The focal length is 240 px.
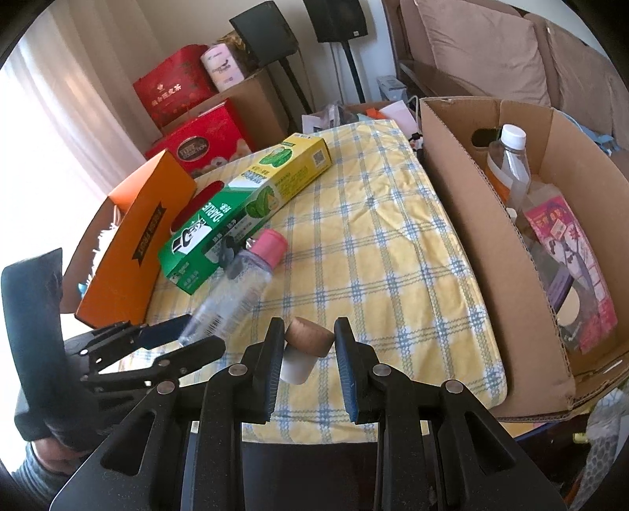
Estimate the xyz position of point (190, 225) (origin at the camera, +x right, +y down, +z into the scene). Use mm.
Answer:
(-133, -41, 248)

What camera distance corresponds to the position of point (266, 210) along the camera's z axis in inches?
10.22

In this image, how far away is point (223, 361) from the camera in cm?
18.6

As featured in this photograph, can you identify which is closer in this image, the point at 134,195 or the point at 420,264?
the point at 420,264

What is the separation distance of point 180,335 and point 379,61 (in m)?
1.16

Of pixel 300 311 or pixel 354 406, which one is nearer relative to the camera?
pixel 354 406

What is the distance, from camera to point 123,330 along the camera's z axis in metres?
0.15

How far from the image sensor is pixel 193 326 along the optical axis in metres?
0.17

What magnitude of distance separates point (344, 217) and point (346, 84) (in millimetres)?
935

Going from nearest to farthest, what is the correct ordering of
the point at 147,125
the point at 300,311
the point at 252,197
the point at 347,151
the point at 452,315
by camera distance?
1. the point at 452,315
2. the point at 300,311
3. the point at 252,197
4. the point at 347,151
5. the point at 147,125

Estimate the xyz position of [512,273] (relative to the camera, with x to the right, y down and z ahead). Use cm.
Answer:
(12.8, 0.8, 11.2)

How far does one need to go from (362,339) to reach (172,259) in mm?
199

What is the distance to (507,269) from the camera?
11.8 centimetres

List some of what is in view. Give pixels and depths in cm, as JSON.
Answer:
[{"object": "cardboard box", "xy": [464, 189], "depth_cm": 17.4}, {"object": "small cork-topped white jar", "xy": [304, 350], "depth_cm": 11.0}]

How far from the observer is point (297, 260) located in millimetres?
224

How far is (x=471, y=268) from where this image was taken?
161mm

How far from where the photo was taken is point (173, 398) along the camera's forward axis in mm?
60

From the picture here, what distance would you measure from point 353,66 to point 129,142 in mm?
828
